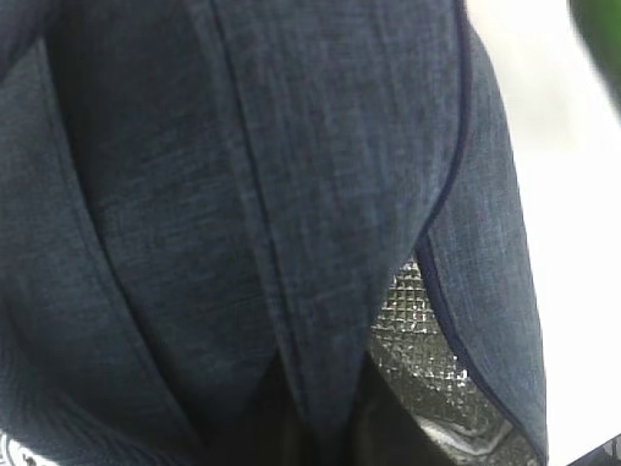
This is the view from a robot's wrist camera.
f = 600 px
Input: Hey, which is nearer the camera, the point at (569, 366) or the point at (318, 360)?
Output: the point at (318, 360)
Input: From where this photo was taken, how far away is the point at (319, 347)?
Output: about 9.2 centimeters
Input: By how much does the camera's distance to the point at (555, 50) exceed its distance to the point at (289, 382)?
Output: about 19.6 centimeters
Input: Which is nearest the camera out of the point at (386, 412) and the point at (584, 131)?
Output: the point at (386, 412)
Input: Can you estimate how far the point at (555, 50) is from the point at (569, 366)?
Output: about 17.7 centimeters
